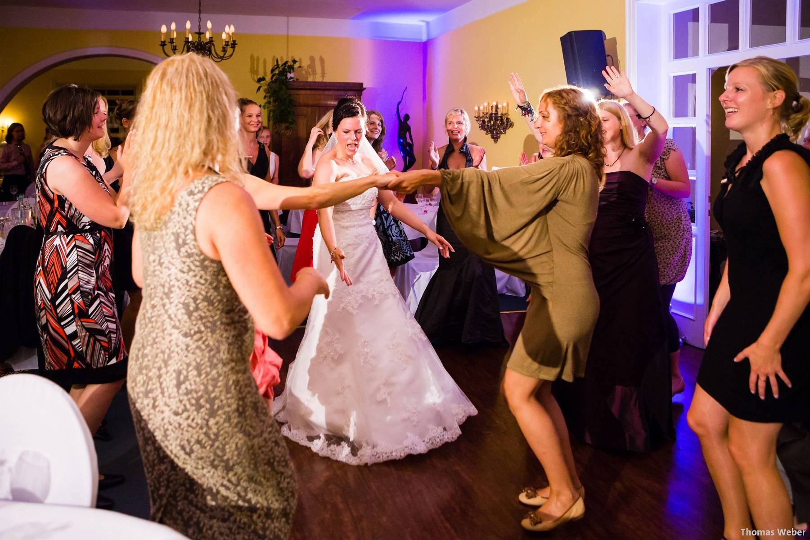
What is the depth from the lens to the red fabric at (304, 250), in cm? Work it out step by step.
Edges: (308, 209), (293, 281)
Physical span across the line of sight ≈ 38.4 cm
Apparent span = √((308 − 293)² + (281 − 209)²) = 74 px
Focal length ≈ 680 px
Distance = focal length × physical span / apparent span = 680 × 38.4 / 74 = 352.9 cm
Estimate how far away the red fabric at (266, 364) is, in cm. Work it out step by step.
Edges: (257, 329), (271, 400)
Physical span across the line of sight ≈ 19.9 cm
Apparent span = √((271 − 257)² + (400 − 329)²) = 72 px
Distance = focal length × physical span / apparent span = 680 × 19.9 / 72 = 187.9 cm
